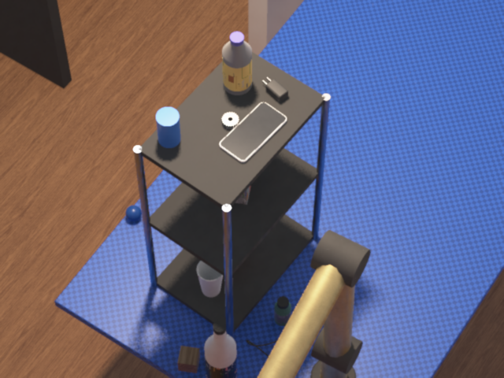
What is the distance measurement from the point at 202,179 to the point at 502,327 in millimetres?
1564

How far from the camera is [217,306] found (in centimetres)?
353.8

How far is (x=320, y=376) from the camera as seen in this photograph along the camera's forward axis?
3402 mm

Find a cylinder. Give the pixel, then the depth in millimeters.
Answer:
(168, 127), 2981 millimeters

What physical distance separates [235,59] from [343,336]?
26.36 inches

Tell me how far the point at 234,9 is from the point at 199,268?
1616 millimetres

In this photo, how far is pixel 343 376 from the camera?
335.6cm

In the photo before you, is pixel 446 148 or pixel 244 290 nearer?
pixel 244 290

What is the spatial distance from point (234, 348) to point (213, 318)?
0.821ft

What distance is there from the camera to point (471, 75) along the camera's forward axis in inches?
155.19

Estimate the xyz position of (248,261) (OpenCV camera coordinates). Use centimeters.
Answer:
(-0.9, 18.9, 360.7)

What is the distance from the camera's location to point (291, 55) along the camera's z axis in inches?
156.63

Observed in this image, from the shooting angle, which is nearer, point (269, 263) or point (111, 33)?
point (269, 263)

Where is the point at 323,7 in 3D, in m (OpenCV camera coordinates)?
(0.209, -0.532, 4.071)

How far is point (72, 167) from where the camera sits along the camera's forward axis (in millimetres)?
4531

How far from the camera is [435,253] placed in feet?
11.944

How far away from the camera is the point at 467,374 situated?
415.0 centimetres

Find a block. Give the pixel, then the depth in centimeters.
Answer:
(188, 359), 342.8 centimeters
